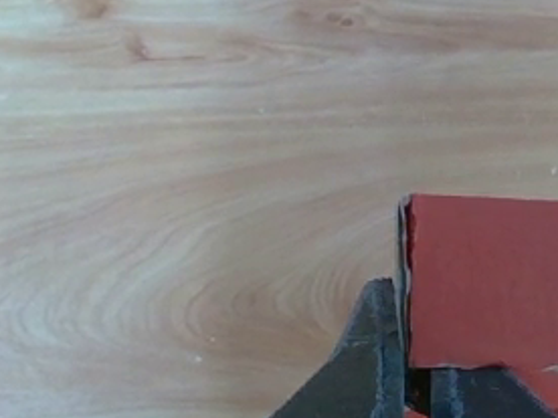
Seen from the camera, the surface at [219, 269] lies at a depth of 12.3in.
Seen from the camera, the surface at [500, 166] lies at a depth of 13.0in.
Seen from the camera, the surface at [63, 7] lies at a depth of 12.4in.
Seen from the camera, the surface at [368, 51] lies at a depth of 12.9in.
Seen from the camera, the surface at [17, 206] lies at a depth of 12.1in.
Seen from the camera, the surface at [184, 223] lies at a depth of 12.3in.
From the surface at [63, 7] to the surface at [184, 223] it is 3.3in.
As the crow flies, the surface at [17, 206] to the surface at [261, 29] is 4.1in.
